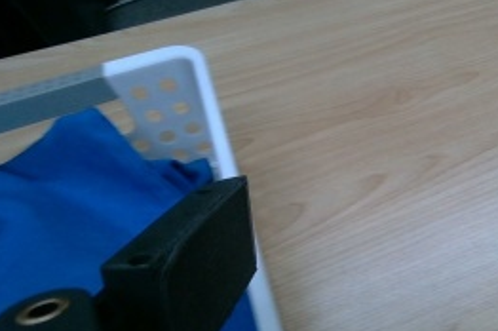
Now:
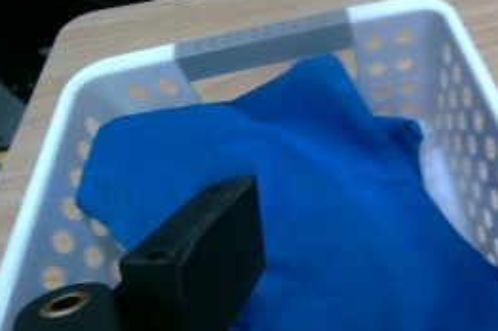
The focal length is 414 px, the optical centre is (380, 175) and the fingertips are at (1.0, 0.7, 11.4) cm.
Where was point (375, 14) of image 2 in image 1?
[130, 66]
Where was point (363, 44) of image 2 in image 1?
[128, 95]
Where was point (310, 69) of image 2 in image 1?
[72, 124]
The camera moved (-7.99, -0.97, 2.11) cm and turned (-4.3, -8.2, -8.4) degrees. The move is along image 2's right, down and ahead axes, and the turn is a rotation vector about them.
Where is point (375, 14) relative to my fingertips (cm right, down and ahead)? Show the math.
Same point in image 1: (130, 66)
Lens distortion: small
Corrected for the turn = (130, 66) rotated by (4.3, 8.2, 8.4) degrees = (219, 11)
Shift in x = 219 - 375 = -156 px
Pixels from centre = 219 - 380 = -161 px
Depth = (focal length × move right - pixels from centre × move ahead) / shift = (414 × (-7.99) - (-161) × 2.11) / (-156) = (-3307.86 - (-339.71)) / (-156) = -2968.15 / (-156) = 19.0 cm
Right of the camera = (x - centre x) × depth / focal length = (375 - 380) × 19.0 / 414 = -0.2 cm
Down from the camera = (y - centre y) × depth / focal length = (14 - 175) × 19.0 / 414 = -7.4 cm
From the fingertips = (right, down, depth) - fingertips = (-0.2, -7.4, 19.0) - (1.0, 0.7, 11.4) = (-1.2, -8.1, 7.6) cm
Would closing now pinch that exact spot? no
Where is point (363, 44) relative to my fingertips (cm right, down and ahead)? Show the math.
Same point in image 1: (128, 95)
Lens distortion: small
Corrected for the turn = (128, 95) rotated by (4.3, 8.2, 8.4) degrees = (214, 39)
Shift in x = 214 - 363 = -149 px
Pixels from centre = 214 - 380 = -166 px
Depth = (focal length × move right - pixels from centre × move ahead) / shift = (414 × (-7.99) - (-166) × 2.11) / (-149) = (-3307.86 - (-350.26)) / (-149) = -2957.6 / (-149) = 19.8 cm
Right of the camera = (x - centre x) × depth / focal length = (363 - 380) × 19.8 / 414 = -0.8 cm
Down from the camera = (y - centre y) × depth / focal length = (44 - 175) × 19.8 / 414 = -6.3 cm
From the fingertips = (right, down, depth) - fingertips = (-0.8, -6.3, 19.8) - (1.0, 0.7, 11.4) = (-1.8, -7.0, 8.4) cm
Would closing now pinch that exact spot? no
